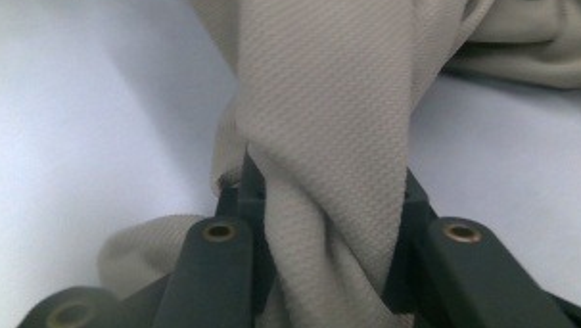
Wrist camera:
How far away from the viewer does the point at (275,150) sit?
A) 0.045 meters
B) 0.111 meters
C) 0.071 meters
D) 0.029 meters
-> C
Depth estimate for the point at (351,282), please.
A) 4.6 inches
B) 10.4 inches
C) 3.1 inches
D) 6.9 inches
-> C
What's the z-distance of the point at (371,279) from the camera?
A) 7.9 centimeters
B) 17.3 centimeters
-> A
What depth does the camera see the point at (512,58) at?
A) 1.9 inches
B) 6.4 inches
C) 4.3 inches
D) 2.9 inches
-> B
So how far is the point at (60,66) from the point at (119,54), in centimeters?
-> 2.4 centimeters.
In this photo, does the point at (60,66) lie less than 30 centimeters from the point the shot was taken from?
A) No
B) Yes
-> B
